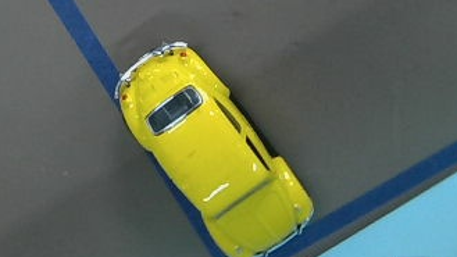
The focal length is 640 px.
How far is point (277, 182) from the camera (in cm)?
28.7
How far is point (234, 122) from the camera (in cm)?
27.8
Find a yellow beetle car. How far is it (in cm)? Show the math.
Pixel: (252, 203)
Endpoints: (140, 58), (281, 242)
Apparent size = sqrt((281 - 140)**2 + (242 - 58)**2) = 232 px
Real size ~ 10.7 cm
Distance from the camera = focal length * real size / apparent size = 640 * 10.7 / 232 = 29.5 cm
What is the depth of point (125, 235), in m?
0.32
